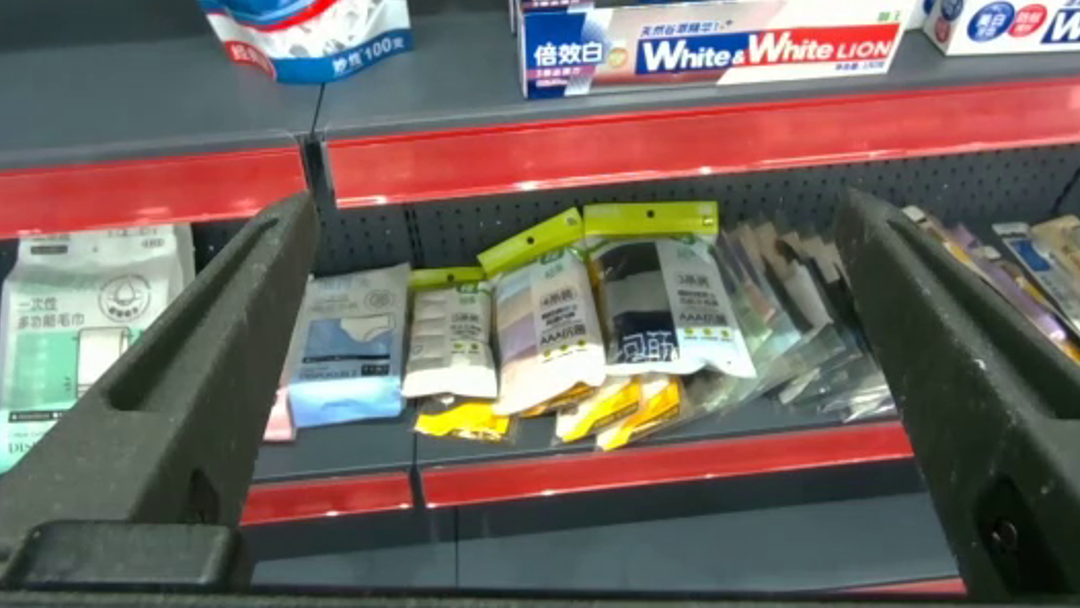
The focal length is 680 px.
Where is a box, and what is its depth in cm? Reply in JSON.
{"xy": [801, 23], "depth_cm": 38.2}
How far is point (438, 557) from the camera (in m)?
1.02
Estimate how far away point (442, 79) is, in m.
0.43
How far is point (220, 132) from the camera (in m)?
0.39
